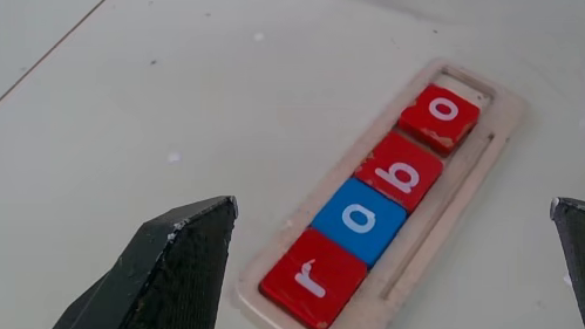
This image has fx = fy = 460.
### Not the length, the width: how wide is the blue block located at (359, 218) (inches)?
Around 1.2 in across.

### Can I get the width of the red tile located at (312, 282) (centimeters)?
Roughly 3.0 cm.

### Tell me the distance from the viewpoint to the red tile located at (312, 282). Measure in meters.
Its depth is about 0.177 m.

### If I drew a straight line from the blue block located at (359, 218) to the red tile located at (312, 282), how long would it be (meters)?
Roughly 0.034 m.

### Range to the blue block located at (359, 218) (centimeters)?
The camera is 19.4 cm from the blue block located at (359, 218).

